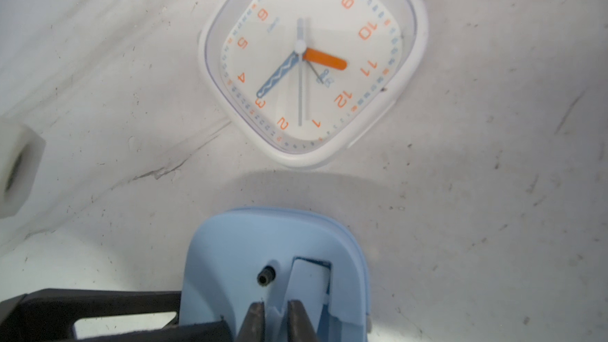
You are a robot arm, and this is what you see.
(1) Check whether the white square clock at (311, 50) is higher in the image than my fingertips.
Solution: yes
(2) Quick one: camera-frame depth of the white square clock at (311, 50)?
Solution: ~0.111 m
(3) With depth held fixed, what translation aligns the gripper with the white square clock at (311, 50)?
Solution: right: 0.017 m and up: 0.090 m
